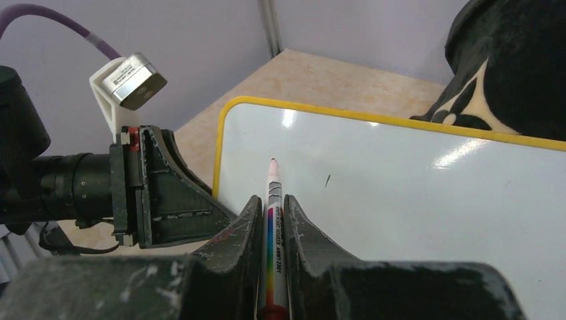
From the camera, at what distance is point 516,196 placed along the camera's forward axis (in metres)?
0.18

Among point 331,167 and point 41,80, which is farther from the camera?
point 41,80

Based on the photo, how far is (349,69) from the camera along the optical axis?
727 millimetres

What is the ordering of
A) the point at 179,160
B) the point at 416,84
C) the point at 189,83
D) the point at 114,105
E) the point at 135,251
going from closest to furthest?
the point at 114,105
the point at 179,160
the point at 135,251
the point at 416,84
the point at 189,83

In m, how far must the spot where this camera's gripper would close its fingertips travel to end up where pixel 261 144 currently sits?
0.11

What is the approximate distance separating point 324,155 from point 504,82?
284 millimetres

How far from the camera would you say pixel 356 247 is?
9.33 inches

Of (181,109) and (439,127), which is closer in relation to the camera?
(439,127)

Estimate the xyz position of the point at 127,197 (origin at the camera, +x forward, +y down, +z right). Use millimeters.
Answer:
(219, 27, -119)

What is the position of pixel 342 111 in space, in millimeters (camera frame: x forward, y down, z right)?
(222, -39, 45)

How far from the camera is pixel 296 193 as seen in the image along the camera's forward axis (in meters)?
0.24

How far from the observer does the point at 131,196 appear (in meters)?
0.23

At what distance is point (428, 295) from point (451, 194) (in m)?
0.20

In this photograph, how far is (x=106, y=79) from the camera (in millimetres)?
221

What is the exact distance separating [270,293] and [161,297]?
68mm

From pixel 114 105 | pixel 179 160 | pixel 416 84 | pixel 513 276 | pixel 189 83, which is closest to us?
pixel 513 276

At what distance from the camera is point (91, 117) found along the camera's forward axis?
1.863 feet

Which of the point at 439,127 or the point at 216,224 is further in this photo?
the point at 216,224

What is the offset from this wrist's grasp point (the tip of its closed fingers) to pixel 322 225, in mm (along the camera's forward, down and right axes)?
(94, 33, 37)

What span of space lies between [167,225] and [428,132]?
8.32 inches

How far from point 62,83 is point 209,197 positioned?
0.46 metres

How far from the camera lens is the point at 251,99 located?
9.60 inches

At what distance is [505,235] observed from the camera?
0.19m

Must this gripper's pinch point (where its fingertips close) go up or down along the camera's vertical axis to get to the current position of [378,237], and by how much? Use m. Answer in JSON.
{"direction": "down", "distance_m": 0.039}

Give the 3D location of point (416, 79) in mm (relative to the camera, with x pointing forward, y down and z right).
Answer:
(653, -187, 302)

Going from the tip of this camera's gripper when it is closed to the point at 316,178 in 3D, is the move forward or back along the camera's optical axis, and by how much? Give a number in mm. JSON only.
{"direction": "forward", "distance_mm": 87}

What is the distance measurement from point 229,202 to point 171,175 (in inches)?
2.24
